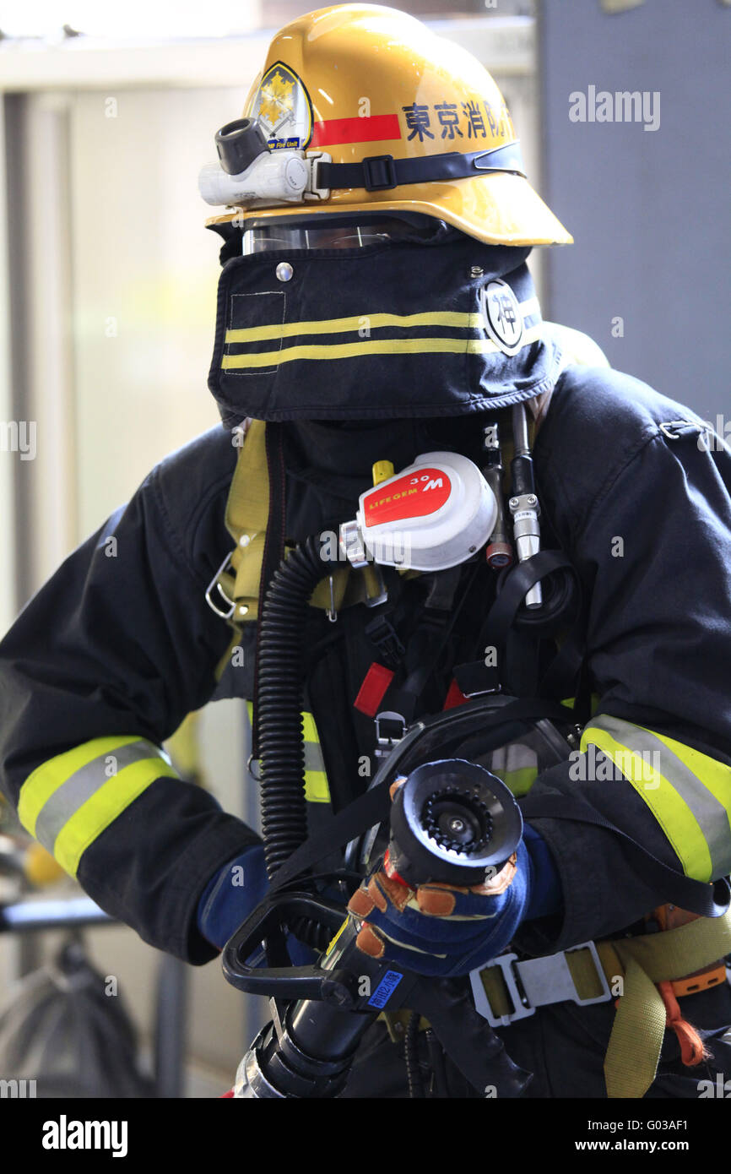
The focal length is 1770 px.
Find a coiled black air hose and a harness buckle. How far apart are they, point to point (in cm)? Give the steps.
Coiled black air hose: at (285, 698), depth ~ 153.3 cm
Harness buckle: at (536, 984), depth ~ 152.7 cm
Gap in the image plane ~ 32.8 cm
Depth gap = 153.3 - 152.7 = 0.6 cm
Distance = sqrt(gap in the image plane**2 + depth gap**2) = sqrt(32.8**2 + 0.6**2) = 32.8 cm
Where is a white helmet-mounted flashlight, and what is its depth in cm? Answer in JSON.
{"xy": [258, 171], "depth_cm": 152.0}
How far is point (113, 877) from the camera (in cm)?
163.4
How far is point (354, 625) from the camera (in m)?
1.599
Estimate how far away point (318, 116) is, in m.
1.540
